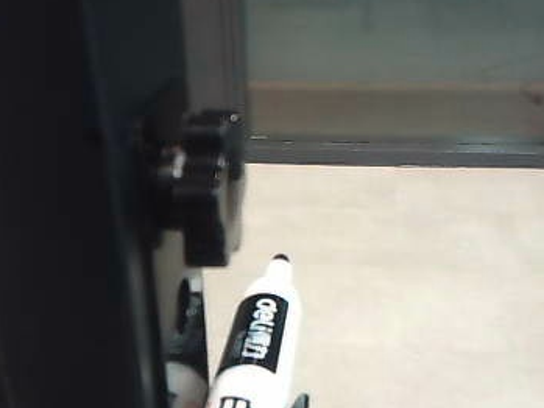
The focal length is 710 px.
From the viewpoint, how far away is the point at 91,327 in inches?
3.90

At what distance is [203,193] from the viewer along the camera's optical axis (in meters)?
0.098

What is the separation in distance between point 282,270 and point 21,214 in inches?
3.88

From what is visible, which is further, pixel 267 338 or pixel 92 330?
pixel 267 338

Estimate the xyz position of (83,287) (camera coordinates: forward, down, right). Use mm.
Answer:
(96, 11, -25)

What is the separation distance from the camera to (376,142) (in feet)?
6.542

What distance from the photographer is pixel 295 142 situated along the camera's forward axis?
78.62 inches

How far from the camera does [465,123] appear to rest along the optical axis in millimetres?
1970

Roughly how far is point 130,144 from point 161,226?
1.5 centimetres

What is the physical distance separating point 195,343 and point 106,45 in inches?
2.56

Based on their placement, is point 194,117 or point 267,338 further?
point 267,338

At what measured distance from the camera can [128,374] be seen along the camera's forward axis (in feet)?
0.339

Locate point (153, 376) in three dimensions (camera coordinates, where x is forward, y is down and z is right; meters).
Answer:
(0.107, 0.026, -0.018)

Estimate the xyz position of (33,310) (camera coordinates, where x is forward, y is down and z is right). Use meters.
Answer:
(0.098, 0.015, -0.033)

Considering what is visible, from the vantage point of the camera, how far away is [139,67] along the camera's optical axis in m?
0.094

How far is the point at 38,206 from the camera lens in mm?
91

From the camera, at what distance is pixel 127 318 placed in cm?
9.9

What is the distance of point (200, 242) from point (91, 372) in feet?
0.080
